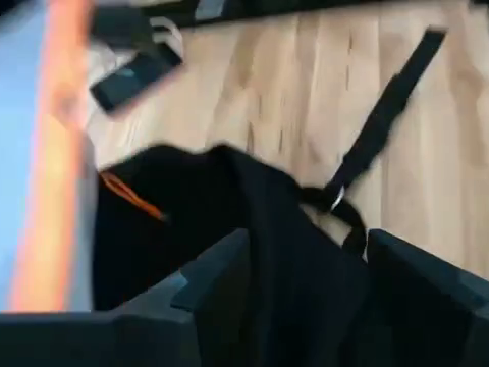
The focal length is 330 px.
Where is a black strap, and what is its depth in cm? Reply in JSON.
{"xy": [324, 198], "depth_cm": 35.9}
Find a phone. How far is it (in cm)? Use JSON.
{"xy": [118, 88], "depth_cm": 51.7}
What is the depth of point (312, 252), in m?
0.304
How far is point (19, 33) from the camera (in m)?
0.178
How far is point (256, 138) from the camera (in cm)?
42.7
